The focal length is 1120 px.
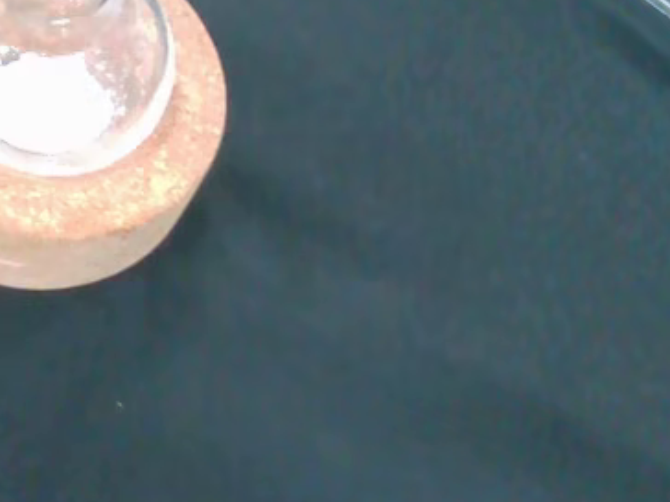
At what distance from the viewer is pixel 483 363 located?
283 mm

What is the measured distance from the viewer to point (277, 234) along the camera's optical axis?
0.274m

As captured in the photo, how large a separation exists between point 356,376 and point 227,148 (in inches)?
2.56

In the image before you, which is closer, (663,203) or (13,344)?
(13,344)

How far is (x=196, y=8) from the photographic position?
29.3 centimetres

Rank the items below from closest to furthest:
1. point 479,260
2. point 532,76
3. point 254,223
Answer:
point 254,223 → point 479,260 → point 532,76

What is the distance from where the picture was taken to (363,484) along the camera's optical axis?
25.7cm

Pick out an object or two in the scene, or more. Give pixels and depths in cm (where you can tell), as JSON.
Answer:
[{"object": "cork ring", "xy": [23, 206]}, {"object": "flask", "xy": [48, 57], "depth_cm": 21.8}]

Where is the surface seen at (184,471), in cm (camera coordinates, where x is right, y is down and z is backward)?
(-3.2, 4.8, -24.2)

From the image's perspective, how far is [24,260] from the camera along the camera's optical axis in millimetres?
232

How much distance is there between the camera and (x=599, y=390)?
29.4 centimetres

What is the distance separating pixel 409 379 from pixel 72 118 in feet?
0.338

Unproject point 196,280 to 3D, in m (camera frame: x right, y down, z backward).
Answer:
(-0.032, 0.007, -0.261)

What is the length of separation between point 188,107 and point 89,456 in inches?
3.09

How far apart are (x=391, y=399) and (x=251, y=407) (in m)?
0.036

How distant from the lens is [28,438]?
23.1 centimetres

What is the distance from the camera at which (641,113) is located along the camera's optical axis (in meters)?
0.341

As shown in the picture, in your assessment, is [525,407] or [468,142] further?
[468,142]
